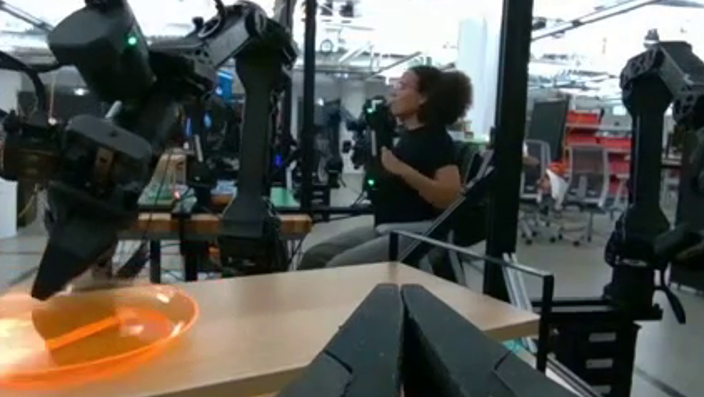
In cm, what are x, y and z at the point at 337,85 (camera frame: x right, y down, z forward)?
(-13.5, -107.3, 520.1)

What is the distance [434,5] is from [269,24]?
467.4 cm

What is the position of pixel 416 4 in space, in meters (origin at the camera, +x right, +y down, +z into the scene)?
(0.593, -1.790, 5.026)

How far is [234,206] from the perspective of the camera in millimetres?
740

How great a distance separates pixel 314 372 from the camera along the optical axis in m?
0.068

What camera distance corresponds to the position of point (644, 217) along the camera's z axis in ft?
2.822

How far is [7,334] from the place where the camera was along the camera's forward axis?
32.8 cm

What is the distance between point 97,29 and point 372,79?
4928 mm

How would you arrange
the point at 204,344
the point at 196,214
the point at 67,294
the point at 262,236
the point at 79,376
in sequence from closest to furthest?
1. the point at 79,376
2. the point at 204,344
3. the point at 67,294
4. the point at 262,236
5. the point at 196,214

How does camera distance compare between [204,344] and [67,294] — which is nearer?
[204,344]

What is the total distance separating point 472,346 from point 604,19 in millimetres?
5373

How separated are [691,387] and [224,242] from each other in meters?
2.791

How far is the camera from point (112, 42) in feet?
1.356

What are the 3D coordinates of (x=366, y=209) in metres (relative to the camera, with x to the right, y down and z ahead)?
(0.054, 0.042, 2.067)

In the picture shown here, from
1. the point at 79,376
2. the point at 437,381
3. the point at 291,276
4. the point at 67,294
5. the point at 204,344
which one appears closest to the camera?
the point at 437,381

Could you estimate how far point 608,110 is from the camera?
5.303m

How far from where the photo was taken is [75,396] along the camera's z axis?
26.2 cm

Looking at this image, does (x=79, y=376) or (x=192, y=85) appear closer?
(x=79, y=376)

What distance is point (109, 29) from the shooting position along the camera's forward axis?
41.1 cm

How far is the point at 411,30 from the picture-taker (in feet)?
16.706

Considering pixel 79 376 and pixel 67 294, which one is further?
pixel 67 294

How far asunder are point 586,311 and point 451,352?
86.7 cm

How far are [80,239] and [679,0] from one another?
5379mm
